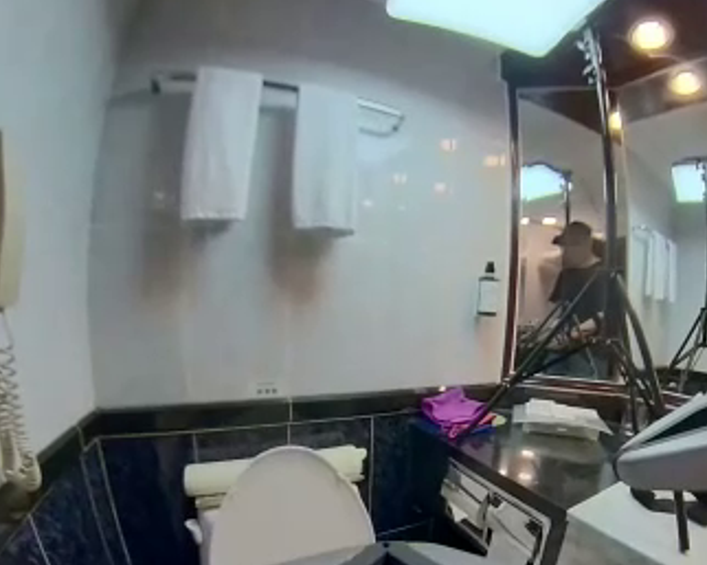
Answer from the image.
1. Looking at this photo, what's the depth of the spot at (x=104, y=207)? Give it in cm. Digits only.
67.4
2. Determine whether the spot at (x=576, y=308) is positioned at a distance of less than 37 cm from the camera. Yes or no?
No.
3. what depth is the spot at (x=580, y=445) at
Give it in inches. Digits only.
25.8
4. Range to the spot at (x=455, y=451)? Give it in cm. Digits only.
68.5
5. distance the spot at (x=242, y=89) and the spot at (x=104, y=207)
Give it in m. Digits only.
0.390
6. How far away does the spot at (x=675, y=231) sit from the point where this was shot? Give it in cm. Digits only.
122.6
